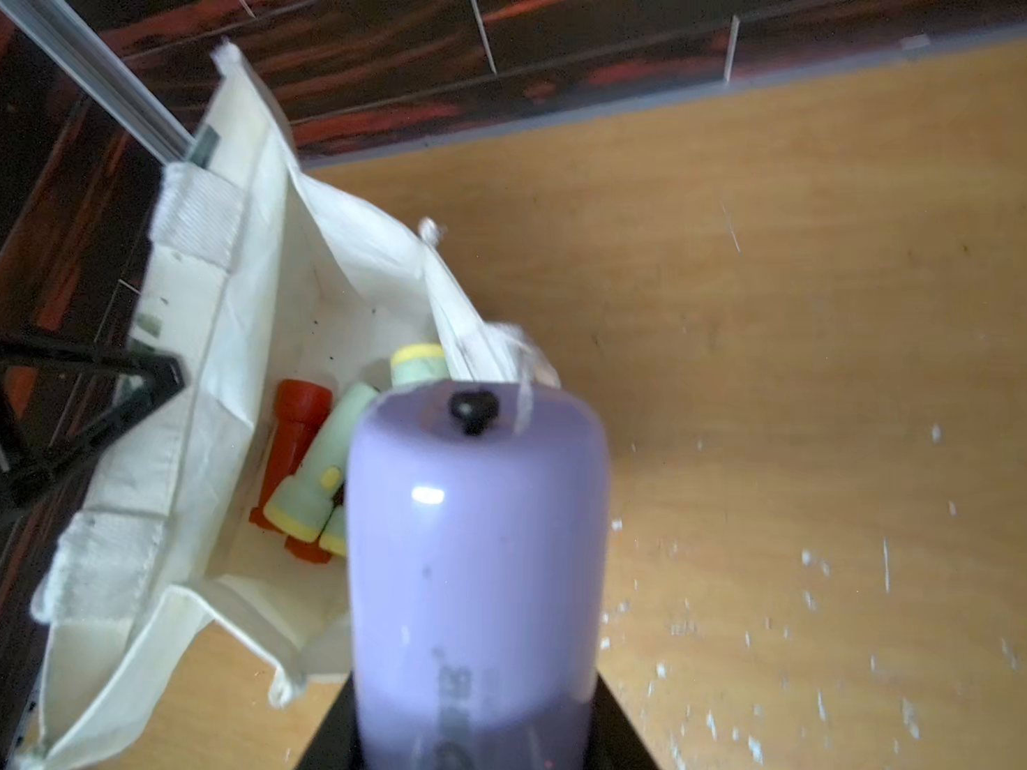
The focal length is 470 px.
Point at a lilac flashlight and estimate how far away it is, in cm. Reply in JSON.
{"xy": [476, 483], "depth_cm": 5.8}
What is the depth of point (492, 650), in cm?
6.2
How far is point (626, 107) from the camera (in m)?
0.479
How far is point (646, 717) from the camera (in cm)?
30.3
